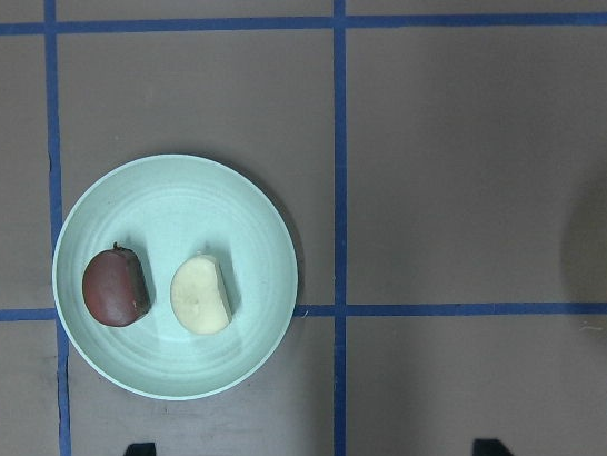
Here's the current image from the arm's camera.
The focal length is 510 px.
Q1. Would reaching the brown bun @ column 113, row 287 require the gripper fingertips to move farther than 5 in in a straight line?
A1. yes

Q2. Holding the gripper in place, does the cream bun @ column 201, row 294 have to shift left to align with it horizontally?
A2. no

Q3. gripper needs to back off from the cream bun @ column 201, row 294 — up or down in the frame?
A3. down

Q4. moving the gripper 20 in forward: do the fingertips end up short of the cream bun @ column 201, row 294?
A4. no

